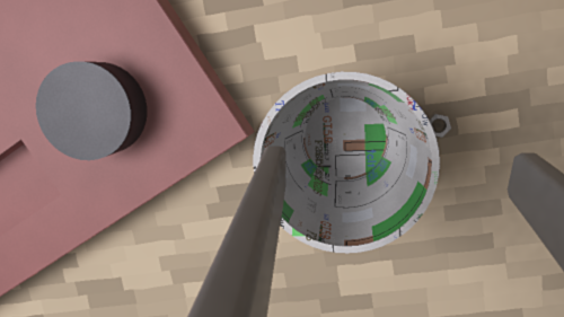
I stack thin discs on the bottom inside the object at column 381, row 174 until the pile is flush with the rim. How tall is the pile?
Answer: 2 inches
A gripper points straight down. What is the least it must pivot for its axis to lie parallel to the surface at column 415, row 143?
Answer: 9°
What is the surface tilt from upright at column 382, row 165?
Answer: 14°
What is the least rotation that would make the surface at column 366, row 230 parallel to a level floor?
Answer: 84°
